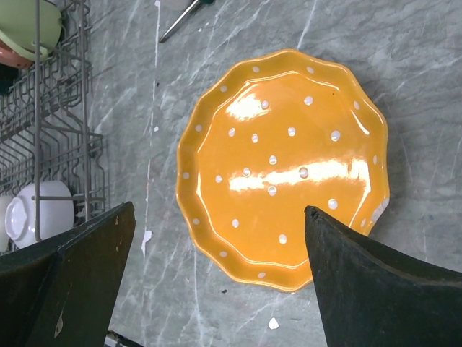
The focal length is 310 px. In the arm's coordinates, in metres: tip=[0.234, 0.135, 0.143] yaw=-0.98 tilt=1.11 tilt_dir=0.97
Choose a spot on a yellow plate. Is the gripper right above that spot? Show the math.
Yellow plate: at (281, 151)
Going straight down, the gripper lands at: (319, 209)
Offset right in the image ≈ -0.028 m
Offset up in the image ≈ 0.049 m
Image right, in the arm's axes = (cos(yaw), sin(yaw)) = (cos(-0.98), sin(-0.98)) = (0.557, -0.830)
Image up, in the arm's axes = (-sin(yaw), cos(yaw)) = (0.830, 0.557)
Move = offset right × image right + offset up × image up = -0.028 × (0.557, -0.830) + 0.049 × (0.830, 0.557) = (0.025, 0.051) m
Goal = tip + move = (0.234, 0.135) + (0.025, 0.051) = (0.259, 0.186) m
Length of the move = √(0.025² + 0.051²) = 0.057 m
Lined up (within 0.02 m)? 0.057 ≥ 0.02, so no
